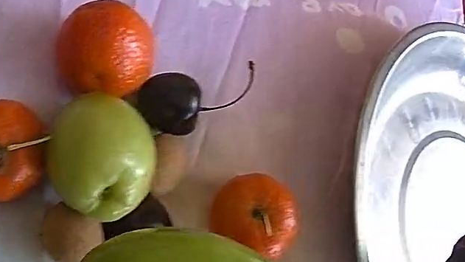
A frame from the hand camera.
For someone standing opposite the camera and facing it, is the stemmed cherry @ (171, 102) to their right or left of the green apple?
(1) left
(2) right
(1) left

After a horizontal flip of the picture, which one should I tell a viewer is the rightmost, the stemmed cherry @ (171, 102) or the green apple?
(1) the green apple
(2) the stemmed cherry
(1) the green apple

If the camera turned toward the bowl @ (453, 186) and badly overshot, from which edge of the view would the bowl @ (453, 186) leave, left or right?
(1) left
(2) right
(1) left

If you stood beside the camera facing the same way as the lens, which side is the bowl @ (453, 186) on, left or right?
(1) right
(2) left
(1) right

